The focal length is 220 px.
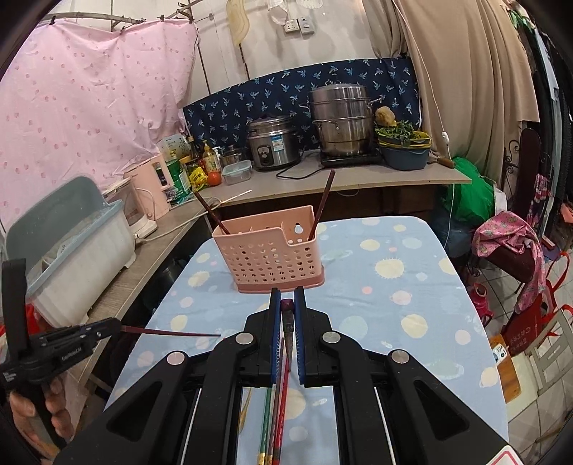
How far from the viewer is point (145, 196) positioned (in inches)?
28.92

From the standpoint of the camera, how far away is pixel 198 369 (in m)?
0.064

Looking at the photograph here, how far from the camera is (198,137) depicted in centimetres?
127.5

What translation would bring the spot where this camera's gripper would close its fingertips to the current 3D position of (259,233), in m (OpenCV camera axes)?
(-0.049, -0.049, 0.238)

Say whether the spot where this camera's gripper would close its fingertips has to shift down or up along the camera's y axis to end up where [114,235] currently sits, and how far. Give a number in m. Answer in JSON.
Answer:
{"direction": "up", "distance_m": 0.050}

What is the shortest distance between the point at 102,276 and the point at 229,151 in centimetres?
102.3

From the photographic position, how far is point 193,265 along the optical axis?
59.2cm

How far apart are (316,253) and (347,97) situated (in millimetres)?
722

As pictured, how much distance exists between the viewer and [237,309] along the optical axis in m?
0.420

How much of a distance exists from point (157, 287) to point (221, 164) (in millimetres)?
812

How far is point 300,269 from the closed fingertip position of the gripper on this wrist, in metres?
0.285

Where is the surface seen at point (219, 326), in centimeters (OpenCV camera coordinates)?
(-13.3, 16.5, 39.3)

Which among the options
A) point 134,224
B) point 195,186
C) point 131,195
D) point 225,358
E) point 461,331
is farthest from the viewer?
point 195,186

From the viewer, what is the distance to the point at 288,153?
3.365 feet

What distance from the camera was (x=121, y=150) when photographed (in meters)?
0.729

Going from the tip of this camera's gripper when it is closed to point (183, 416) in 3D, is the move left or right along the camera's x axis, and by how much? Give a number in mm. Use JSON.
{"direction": "left", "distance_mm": 33}

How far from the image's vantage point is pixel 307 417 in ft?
0.737

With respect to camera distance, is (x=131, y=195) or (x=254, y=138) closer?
(x=131, y=195)

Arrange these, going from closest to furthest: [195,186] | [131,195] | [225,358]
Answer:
[225,358] < [131,195] < [195,186]

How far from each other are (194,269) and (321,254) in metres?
0.343

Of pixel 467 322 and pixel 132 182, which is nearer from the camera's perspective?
pixel 467 322

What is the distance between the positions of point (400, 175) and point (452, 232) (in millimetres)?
455

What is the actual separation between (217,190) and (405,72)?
1.211 m

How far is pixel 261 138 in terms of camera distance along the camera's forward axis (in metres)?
0.967

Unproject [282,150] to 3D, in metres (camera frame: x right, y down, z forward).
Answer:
(-0.025, -0.433, 1.003)

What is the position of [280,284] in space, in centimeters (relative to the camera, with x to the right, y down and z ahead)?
(-1.4, 8.6, 43.2)

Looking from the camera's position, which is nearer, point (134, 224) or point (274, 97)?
point (134, 224)
